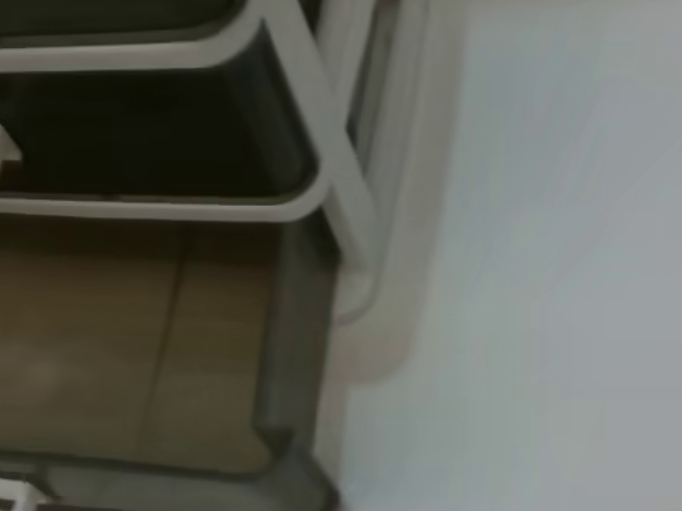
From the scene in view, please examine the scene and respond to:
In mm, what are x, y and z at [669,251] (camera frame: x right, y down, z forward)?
(152, -2, 431)

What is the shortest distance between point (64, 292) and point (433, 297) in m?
0.20

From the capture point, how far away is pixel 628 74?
490 millimetres

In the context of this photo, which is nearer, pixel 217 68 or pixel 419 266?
pixel 217 68

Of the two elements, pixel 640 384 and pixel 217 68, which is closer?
pixel 217 68

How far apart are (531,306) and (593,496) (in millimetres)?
93

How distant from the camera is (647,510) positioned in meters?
0.37

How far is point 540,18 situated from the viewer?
523mm

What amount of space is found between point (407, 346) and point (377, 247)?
0.05m

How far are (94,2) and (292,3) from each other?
2.50 inches

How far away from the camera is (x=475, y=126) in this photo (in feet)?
1.62

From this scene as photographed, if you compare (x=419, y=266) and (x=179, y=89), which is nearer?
(x=179, y=89)

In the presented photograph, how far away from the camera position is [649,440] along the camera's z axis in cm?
38.5

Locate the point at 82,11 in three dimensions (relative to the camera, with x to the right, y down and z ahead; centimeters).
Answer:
(-7.9, -7.5, 28.2)

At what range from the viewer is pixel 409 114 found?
1.637 ft

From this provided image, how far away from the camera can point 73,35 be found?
28.7cm

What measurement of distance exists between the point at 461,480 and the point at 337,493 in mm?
55

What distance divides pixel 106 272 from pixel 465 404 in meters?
0.20

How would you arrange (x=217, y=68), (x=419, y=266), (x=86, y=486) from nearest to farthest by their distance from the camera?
(x=217, y=68) → (x=86, y=486) → (x=419, y=266)

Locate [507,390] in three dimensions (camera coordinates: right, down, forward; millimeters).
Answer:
(74, 61, 409)

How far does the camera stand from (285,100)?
31.5 centimetres

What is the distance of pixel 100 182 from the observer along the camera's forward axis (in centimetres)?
35.9

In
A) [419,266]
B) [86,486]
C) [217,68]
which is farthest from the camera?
[419,266]
